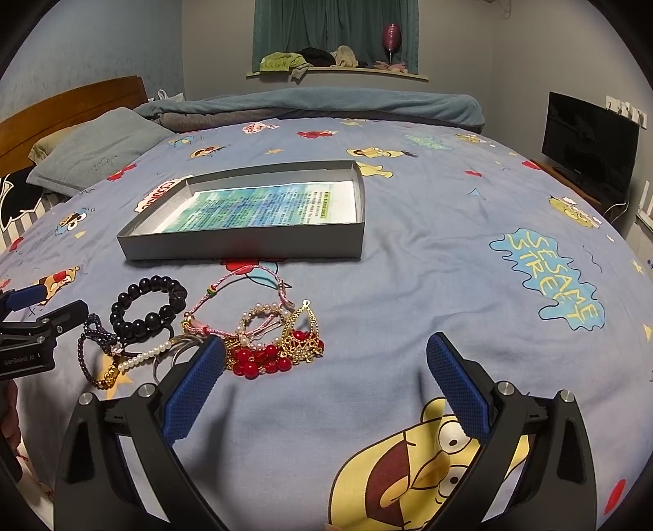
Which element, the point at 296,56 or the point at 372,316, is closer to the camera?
the point at 372,316

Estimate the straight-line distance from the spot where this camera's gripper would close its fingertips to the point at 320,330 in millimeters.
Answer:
33

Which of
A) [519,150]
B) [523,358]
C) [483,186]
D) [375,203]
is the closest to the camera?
[523,358]

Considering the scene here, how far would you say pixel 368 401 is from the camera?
0.120 meters

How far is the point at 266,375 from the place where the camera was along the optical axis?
0.449 ft

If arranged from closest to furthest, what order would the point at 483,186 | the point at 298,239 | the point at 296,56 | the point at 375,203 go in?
the point at 298,239 < the point at 375,203 < the point at 483,186 < the point at 296,56

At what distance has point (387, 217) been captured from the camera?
0.933 feet

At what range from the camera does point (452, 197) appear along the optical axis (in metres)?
0.329

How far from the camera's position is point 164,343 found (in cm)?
15.2

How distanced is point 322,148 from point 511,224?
45.5 centimetres

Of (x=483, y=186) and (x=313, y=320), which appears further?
(x=483, y=186)

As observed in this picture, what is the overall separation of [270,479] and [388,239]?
0.227 metres

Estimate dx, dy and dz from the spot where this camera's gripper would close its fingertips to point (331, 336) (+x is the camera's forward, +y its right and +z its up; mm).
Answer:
(28, 4, -7)

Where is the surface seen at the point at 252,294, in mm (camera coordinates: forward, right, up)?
(196, -57, -21)

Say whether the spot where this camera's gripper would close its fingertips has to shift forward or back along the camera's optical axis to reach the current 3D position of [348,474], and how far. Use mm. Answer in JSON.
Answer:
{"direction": "back", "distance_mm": 40}

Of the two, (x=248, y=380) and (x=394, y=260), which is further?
(x=394, y=260)

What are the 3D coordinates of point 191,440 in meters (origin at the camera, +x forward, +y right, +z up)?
(0.104, -0.076, -0.098)

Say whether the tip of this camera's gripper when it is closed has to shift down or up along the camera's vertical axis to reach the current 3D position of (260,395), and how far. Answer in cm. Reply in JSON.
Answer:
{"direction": "down", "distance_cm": 3.6}

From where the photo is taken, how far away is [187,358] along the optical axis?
15.1 centimetres

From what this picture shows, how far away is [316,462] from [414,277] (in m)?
0.157

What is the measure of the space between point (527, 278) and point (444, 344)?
18.2cm

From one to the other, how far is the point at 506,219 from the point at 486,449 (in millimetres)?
337

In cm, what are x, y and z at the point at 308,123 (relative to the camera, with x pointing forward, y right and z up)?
(87.4, -5.8, 56.7)

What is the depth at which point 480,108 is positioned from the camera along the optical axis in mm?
854

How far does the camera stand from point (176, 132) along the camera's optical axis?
993 millimetres

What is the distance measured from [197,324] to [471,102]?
1.349 meters

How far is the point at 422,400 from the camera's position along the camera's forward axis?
0.115 metres
